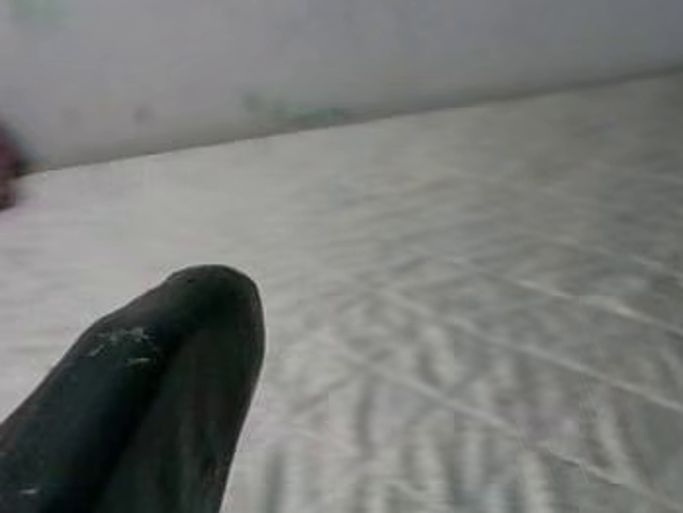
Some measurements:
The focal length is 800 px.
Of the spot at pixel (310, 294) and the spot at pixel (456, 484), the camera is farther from the spot at pixel (310, 294).
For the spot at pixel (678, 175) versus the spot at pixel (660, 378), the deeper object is the spot at pixel (678, 175).
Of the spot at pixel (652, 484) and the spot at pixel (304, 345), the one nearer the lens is the spot at pixel (652, 484).
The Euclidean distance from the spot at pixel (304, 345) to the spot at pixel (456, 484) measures 0.250 m.
